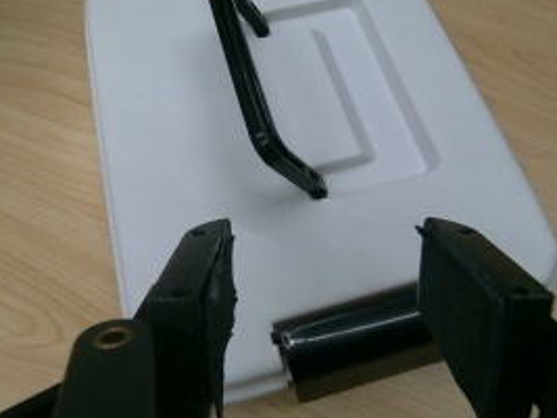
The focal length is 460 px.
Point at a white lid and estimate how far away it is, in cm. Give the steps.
Position in the image: (180, 159)
Opposite edges: (109, 210), (467, 77)
Size in the image = √((467 − 109)² + (210 − 77)²) = 382 px
True size ≈ 17.2 cm
Distance from the camera = focal length × true size ÷ size in the image = 460 × 17.2 ÷ 382 = 20.7 cm
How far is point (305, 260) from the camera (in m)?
0.18
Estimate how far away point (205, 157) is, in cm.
19.6
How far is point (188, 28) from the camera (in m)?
0.23
